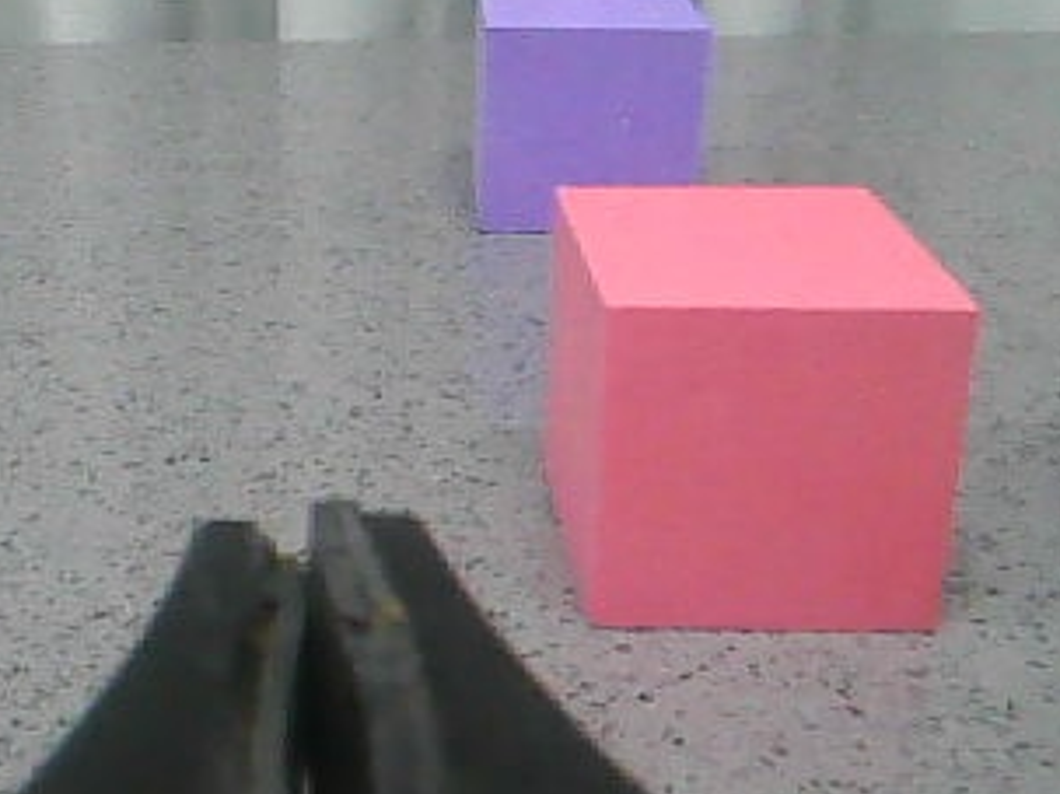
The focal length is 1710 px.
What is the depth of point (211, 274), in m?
0.456
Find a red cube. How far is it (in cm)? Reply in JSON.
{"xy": [760, 372], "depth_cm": 28.0}
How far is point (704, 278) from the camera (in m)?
0.287
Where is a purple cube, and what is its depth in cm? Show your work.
Pixel: (589, 71)
Endpoints: (481, 106), (704, 106)
Span in the image = 704 − 481 = 223 px
Physical span ≈ 6.1 cm
Depth = focal length × physical span ÷ span in the image = 1710 × 6.1 ÷ 223 = 46.8 cm
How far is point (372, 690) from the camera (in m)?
0.094
